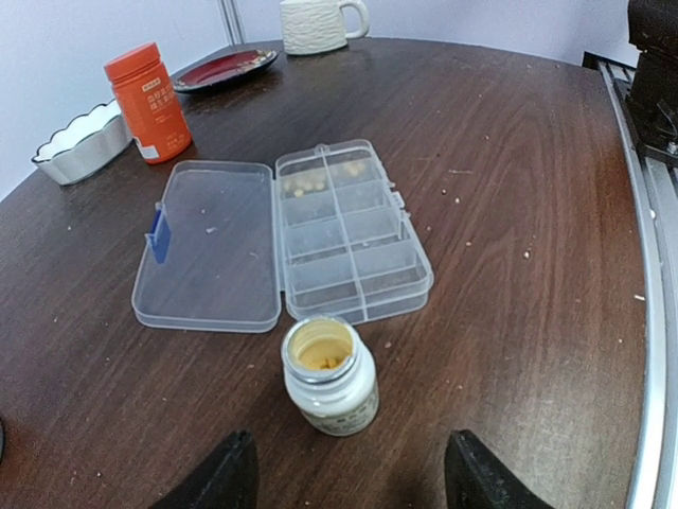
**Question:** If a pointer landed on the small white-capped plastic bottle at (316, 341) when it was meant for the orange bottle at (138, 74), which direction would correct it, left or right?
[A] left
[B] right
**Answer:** A

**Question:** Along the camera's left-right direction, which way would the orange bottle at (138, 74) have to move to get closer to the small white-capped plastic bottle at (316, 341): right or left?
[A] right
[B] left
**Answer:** A

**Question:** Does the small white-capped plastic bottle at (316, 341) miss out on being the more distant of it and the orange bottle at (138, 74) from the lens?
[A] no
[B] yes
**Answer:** B

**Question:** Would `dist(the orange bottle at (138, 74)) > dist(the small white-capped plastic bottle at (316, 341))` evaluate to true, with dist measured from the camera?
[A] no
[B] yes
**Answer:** B

